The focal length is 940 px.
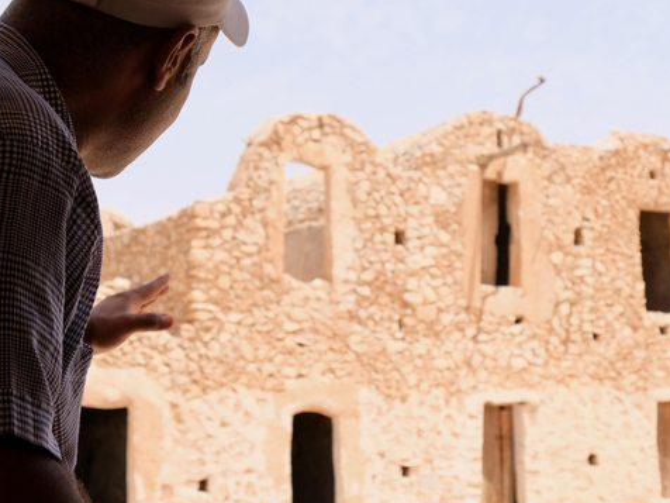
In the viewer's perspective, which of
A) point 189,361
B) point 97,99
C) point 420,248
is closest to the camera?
point 97,99

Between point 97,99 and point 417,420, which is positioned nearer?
point 97,99

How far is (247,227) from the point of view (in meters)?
10.2

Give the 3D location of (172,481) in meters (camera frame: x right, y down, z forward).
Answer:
(-1.64, 2.32, 9.38)

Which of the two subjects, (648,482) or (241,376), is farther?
(648,482)

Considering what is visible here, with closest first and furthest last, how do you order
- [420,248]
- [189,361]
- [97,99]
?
1. [97,99]
2. [189,361]
3. [420,248]

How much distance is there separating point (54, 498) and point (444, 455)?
35.0ft

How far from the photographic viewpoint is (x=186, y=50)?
1153mm

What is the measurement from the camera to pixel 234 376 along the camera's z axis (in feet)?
32.5

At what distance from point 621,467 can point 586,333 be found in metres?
1.79

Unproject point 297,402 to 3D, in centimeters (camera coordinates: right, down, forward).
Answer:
(-41, 166, 1031)

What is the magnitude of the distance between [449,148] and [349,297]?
96.8 inches

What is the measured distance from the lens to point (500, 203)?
1334cm

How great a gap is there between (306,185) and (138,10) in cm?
1276

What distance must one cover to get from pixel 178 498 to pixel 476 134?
5895 mm

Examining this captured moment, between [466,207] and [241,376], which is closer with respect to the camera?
[241,376]

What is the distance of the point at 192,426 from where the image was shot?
9574 millimetres

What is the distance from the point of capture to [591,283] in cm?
1274

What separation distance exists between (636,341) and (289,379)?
213 inches

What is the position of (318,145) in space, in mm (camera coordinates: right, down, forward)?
(-188, -1212, 10751)

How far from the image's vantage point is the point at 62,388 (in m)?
0.93

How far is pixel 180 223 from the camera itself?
10.1 m

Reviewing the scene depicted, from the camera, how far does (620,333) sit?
509 inches
